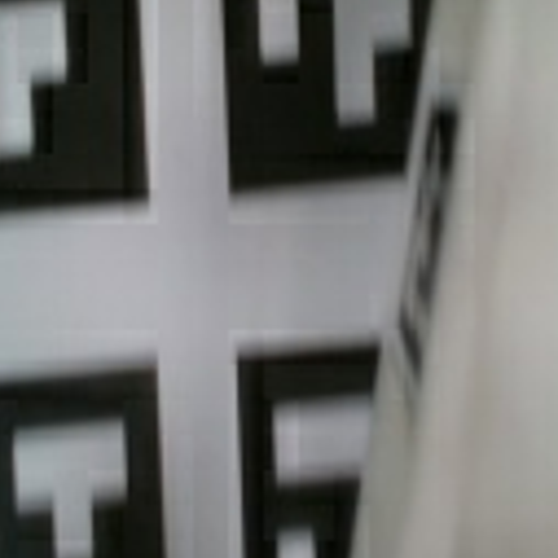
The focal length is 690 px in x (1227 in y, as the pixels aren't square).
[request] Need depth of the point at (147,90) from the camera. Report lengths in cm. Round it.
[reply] 11 centimeters
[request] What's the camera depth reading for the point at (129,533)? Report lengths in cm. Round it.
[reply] 12 centimeters
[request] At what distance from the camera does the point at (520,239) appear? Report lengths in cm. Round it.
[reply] 11 centimeters
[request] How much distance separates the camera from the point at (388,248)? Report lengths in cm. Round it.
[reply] 11 centimeters
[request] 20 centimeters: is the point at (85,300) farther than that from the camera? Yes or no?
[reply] no
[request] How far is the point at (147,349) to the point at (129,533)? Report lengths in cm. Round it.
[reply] 2 centimeters
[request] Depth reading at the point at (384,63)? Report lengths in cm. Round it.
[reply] 11 centimeters
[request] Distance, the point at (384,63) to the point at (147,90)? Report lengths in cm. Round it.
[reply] 4 centimeters
